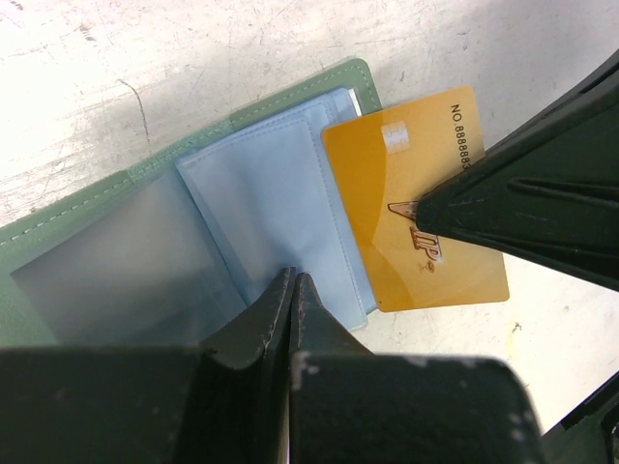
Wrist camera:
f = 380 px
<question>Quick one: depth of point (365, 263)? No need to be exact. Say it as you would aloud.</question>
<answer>One hundred sixty-one millimetres.</answer>
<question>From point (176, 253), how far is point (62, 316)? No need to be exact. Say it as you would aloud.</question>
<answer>Forty-three millimetres.</answer>
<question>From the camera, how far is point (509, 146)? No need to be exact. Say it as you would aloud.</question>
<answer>One hundred sixteen millimetres.</answer>
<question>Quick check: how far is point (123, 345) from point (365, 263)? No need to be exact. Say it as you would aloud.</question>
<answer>Ninety-nine millimetres.</answer>
